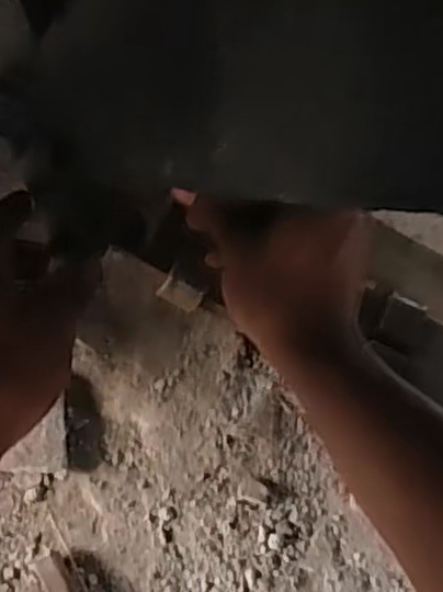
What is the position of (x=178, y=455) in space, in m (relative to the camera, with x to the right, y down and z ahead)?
(-0.041, 0.152, 0.707)

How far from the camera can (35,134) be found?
1.196ft

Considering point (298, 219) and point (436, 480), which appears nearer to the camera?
point (436, 480)

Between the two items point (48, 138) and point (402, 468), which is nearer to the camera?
point (402, 468)

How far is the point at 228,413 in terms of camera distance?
0.712m

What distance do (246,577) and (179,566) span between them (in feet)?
0.205

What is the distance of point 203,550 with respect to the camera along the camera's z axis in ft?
2.222

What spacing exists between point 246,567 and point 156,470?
0.401ft

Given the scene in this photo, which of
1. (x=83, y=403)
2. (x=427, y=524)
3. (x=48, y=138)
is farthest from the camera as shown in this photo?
(x=83, y=403)

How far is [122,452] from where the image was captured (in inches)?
28.11

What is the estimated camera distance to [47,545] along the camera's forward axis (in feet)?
2.248

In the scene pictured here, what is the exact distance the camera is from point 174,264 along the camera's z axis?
17.74 inches

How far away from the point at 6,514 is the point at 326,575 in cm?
30.5

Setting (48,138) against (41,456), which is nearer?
(48,138)

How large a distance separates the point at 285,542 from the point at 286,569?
24 millimetres

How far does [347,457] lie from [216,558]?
37.0 cm

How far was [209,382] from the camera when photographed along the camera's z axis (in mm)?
725

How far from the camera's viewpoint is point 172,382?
2.383ft

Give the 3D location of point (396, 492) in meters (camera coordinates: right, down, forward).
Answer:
(0.079, 0.088, 0.335)

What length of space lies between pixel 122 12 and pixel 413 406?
0.750 feet

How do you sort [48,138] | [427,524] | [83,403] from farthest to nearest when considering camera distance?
[83,403]
[48,138]
[427,524]

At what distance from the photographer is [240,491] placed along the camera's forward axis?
69.1 cm

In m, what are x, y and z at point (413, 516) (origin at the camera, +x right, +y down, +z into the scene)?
(0.085, 0.098, 0.329)
